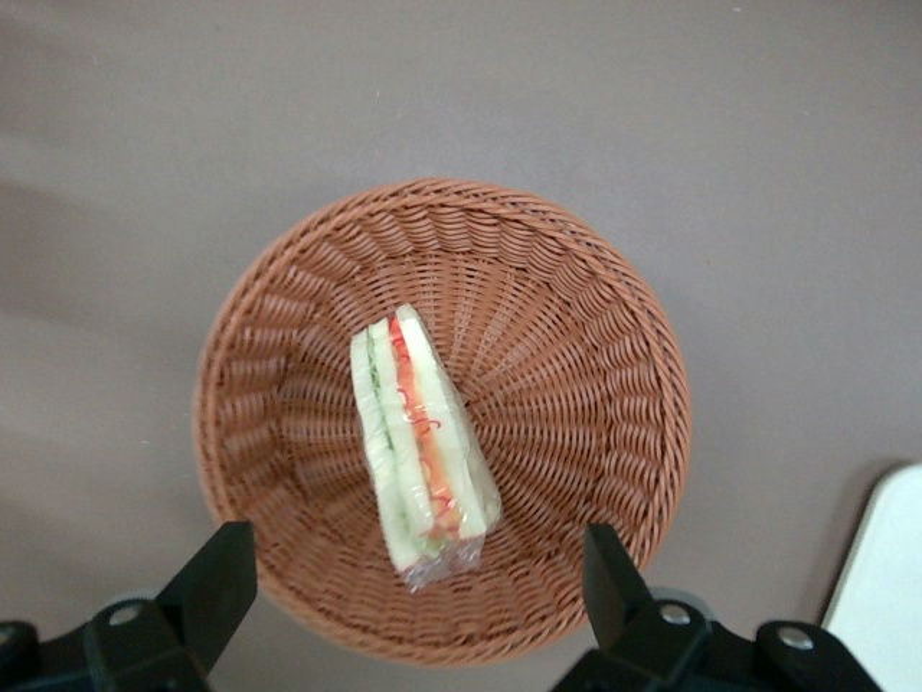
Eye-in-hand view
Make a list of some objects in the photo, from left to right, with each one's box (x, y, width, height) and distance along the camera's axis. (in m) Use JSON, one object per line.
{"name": "brown wicker basket", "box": [196, 179, 494, 487], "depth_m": 0.369}
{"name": "wrapped sandwich", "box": [350, 304, 151, 286], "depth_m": 0.271}
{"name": "white tray", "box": [823, 464, 99, 228], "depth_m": 0.389}

